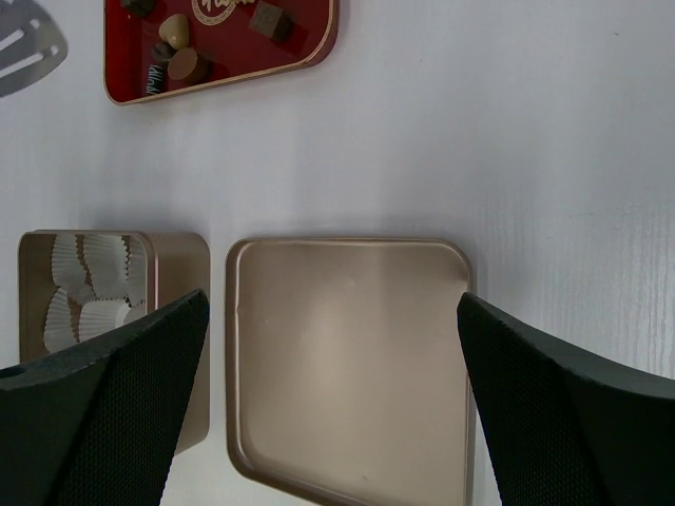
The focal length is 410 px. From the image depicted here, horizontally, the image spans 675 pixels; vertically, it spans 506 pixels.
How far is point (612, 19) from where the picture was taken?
21.0 cm

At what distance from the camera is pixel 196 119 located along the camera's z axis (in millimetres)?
348

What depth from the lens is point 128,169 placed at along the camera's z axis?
39.1 centimetres

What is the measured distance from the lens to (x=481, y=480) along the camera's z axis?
245 millimetres

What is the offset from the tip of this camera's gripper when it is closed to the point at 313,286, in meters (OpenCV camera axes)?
(-0.015, 0.006, 0.148)

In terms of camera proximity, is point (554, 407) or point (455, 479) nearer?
point (554, 407)

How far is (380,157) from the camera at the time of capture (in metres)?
0.272

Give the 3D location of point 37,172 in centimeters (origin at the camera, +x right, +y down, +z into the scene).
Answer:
(-34.4, -9.2, 46.6)

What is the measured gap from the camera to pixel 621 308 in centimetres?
21.1

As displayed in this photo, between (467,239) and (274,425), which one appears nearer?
(467,239)

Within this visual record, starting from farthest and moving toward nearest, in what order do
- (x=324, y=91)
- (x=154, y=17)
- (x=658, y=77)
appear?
(x=154, y=17) > (x=324, y=91) > (x=658, y=77)

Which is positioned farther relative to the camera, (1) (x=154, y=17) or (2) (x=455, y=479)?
(1) (x=154, y=17)

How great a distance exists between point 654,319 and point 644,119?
0.100m

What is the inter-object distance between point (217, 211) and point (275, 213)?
0.059 metres

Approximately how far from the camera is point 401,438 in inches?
10.56

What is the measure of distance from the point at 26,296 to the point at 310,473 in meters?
0.312

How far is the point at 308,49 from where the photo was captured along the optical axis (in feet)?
0.956

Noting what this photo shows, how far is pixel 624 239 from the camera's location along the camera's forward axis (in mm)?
209

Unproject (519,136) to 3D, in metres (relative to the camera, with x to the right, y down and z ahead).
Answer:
(0.102, -0.066, 0.232)

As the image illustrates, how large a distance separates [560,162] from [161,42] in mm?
326

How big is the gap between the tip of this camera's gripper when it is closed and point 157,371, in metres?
0.062

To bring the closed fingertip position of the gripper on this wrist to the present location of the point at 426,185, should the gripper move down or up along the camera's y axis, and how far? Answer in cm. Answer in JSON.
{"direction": "up", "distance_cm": 6.0}

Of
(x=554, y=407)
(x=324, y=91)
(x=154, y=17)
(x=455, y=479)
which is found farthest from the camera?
(x=154, y=17)

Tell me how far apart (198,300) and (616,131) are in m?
0.218

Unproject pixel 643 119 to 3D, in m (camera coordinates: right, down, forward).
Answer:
(0.153, -0.067, 0.205)

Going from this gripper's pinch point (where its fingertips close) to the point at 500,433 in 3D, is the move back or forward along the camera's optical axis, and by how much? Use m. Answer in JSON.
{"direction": "back", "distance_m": 0.038}

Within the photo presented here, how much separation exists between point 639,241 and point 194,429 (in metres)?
0.337
